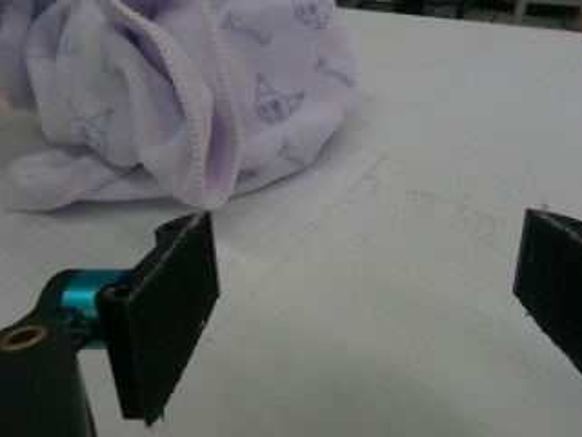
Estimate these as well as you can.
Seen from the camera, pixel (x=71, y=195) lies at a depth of 22.6 centimeters.
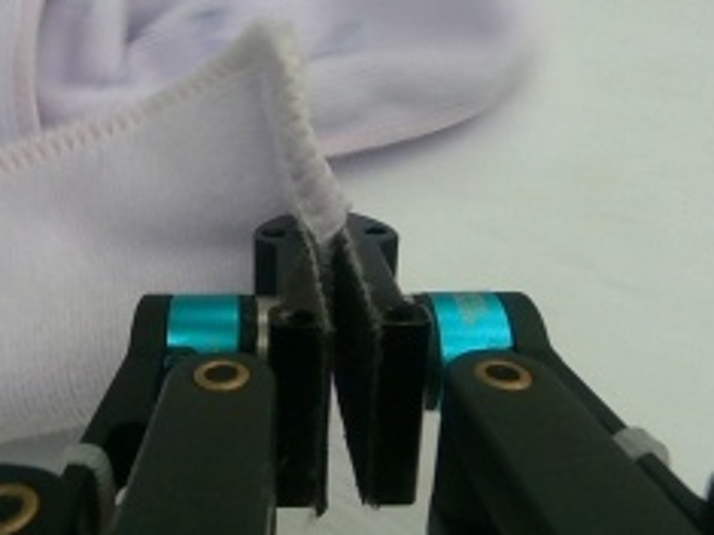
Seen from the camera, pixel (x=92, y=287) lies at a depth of 11.5 centimeters.
